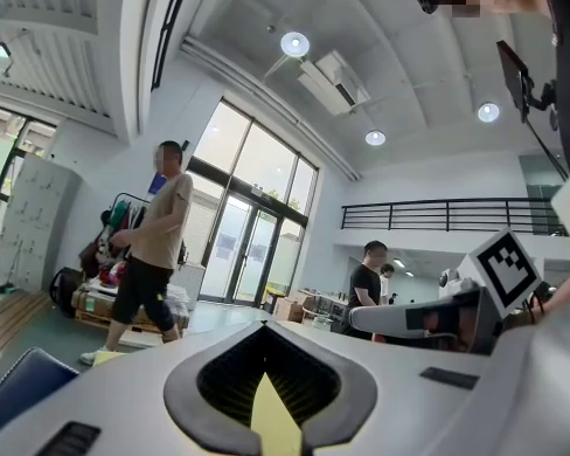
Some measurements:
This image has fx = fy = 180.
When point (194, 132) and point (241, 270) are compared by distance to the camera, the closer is point (194, 132).
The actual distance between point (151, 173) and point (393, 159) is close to 6.38 m.
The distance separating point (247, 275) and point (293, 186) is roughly 2.70 m.
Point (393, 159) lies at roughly 5.14 m from the camera.
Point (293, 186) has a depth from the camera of 4.91 m.
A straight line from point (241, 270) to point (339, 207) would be 3.76 m long.
